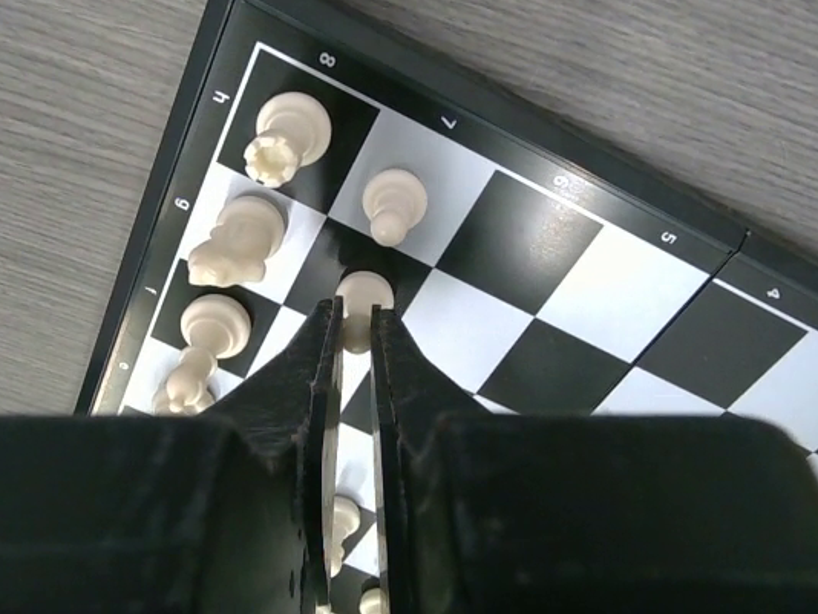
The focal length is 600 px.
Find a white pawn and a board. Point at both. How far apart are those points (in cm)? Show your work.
White pawn: pixel (365, 294), depth ~ 15.5 cm
Board: pixel (595, 279), depth ~ 15.7 cm
Offset in the image plane ~ 6.0 cm
Depth offset = 15.7 - 15.5 = 0.2 cm
Straight-line distance = sqrt(offset in the image plane**2 + depth offset**2) = sqrt(6.0**2 + 0.2**2) = 6.0 cm
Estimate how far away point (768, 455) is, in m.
0.033
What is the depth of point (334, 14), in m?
0.135
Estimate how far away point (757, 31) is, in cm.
14.1
